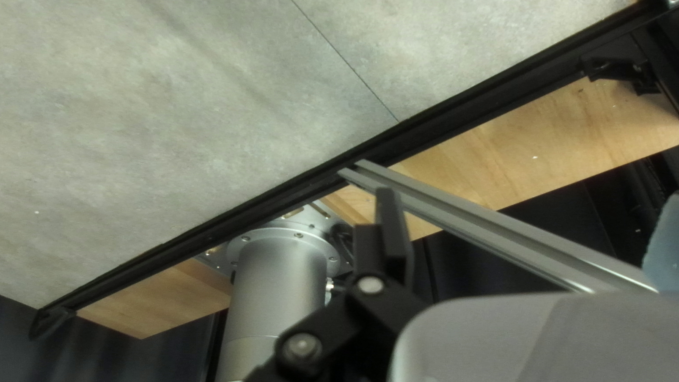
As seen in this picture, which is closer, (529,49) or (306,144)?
(529,49)

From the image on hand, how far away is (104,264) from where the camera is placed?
21.09 inches

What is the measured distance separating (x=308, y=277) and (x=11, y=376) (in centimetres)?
44.9

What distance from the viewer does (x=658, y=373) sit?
6.8cm

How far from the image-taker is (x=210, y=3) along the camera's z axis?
28.2 cm

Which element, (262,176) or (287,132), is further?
(262,176)

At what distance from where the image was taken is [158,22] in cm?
29.3

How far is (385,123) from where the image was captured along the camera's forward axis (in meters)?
0.354

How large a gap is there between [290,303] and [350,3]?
0.877 ft

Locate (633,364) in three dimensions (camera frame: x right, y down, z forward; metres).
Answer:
(0.045, 0.026, 0.069)

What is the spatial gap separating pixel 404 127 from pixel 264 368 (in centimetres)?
27.6

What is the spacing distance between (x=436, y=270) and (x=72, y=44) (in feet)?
1.831

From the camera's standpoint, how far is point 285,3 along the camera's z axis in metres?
0.281

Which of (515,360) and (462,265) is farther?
(462,265)

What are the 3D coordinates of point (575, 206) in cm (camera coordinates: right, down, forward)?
(32.9, 2.2, 64.2)

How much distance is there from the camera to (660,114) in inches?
13.54

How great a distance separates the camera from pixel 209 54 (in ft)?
1.022
